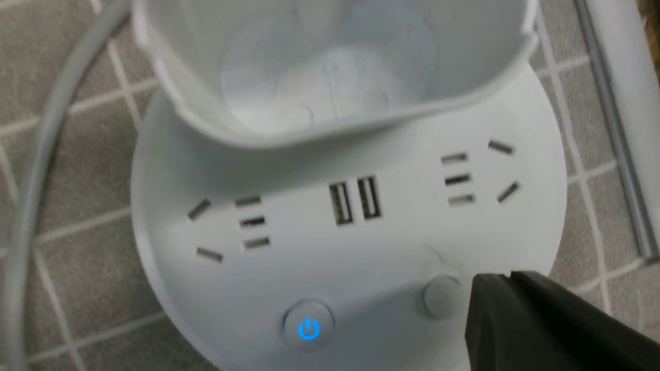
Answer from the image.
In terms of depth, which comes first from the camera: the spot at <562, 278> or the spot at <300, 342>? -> The spot at <300, 342>.
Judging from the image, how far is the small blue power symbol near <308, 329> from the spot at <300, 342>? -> 0.2 inches.
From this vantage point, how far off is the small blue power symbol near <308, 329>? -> 5.5 inches.
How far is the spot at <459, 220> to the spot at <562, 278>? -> 2.3 inches.
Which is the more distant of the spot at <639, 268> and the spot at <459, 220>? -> The spot at <639, 268>.
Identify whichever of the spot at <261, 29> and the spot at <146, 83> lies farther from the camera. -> The spot at <146, 83>.
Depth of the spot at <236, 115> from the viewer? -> 5.3 inches.
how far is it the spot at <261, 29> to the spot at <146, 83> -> 2.0 inches.
